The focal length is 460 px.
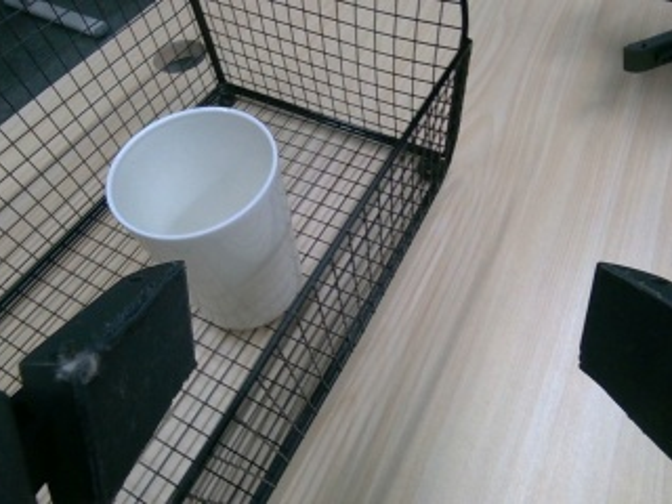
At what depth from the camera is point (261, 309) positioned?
9.64 inches

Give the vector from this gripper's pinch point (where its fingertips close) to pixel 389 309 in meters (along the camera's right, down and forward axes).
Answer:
(0.020, 0.027, 0.159)

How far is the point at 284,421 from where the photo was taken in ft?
0.78

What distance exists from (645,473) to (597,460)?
0.02m

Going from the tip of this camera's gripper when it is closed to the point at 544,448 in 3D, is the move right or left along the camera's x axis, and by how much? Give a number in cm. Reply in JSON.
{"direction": "right", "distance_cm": 9.3}

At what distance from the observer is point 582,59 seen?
1.246ft

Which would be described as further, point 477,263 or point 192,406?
point 477,263

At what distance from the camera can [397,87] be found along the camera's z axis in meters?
0.38

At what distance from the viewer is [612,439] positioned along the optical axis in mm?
225

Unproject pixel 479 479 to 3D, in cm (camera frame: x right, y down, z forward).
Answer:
(7.0, 11.1, 22.0)

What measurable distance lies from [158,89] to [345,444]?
0.33 m

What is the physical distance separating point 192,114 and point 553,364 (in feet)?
0.74

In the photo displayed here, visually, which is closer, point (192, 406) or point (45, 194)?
point (192, 406)

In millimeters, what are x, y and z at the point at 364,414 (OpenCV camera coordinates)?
(15, 86, 241)

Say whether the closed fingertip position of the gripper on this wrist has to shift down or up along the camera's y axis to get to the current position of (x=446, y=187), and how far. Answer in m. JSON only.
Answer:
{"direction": "up", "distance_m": 0.052}

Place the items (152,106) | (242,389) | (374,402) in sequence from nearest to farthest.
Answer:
(242,389) → (374,402) → (152,106)

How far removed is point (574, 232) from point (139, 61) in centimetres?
39.4

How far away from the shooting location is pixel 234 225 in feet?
0.58

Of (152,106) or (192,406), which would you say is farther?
(152,106)

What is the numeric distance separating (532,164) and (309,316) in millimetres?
193

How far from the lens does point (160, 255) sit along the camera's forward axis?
0.19 metres

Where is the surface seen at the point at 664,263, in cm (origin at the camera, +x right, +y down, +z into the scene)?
(20.2, 0.7, 27.4)

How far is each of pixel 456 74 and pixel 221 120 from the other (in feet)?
0.44

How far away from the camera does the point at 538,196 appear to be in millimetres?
308

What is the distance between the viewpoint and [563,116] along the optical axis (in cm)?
34.6

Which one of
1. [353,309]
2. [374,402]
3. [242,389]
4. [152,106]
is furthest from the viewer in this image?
[152,106]

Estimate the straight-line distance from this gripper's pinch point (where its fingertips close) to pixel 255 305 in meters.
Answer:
0.14
